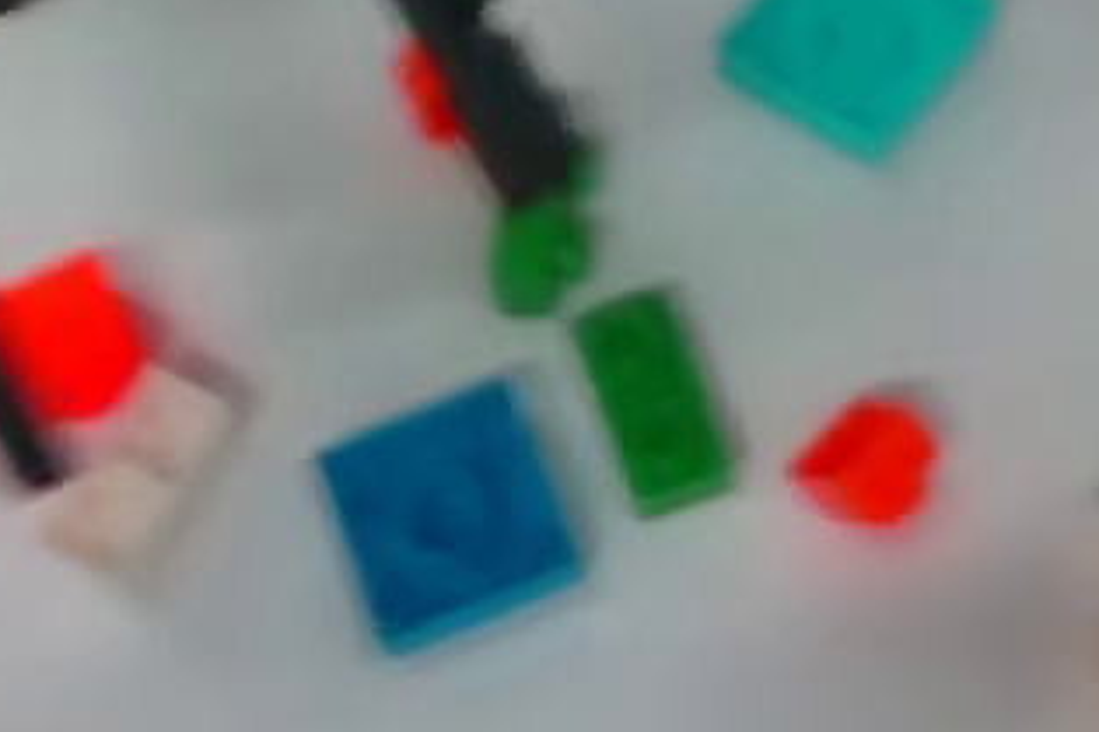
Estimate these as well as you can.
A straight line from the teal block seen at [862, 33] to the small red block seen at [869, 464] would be 7.4 centimetres long.
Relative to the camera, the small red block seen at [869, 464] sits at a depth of 29.6 centimetres.
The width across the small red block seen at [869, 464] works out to 1.8 centimetres.
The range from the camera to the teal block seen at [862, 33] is 33.4 centimetres.
